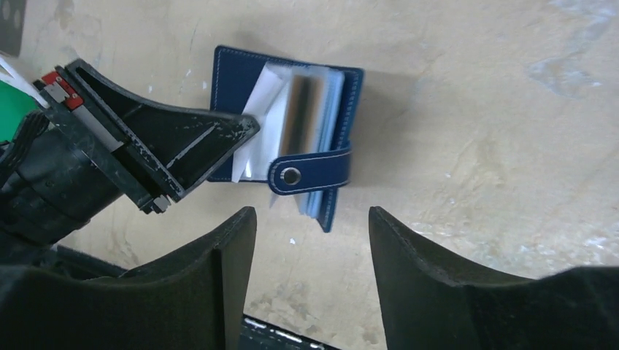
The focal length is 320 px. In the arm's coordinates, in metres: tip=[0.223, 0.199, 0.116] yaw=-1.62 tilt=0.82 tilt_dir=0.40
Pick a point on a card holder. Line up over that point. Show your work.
Card holder: pixel (314, 171)
Going straight down, the gripper lands at: (371, 177)
Gap right in the image ≈ -0.013 m
Gap up in the image ≈ 0.014 m
Image right, in the arm's axes = (cos(yaw), sin(yaw)) = (cos(-1.62), sin(-1.62)) = (-0.049, -0.999)
Image up, in the arm's axes = (-sin(yaw), cos(yaw)) = (0.999, -0.049)
Move = gap right × image right + gap up × image up = -0.013 × (-0.049, -0.999) + 0.014 × (0.999, -0.049) = (0.015, 0.012) m
Target = tip + move = (0.223, 0.199) + (0.015, 0.012) = (0.238, 0.211) m
Length of the move = √(0.015² + 0.012²) = 0.019 m
Lined up already (within 0.02 m)? 0.019 < 0.02, so yes
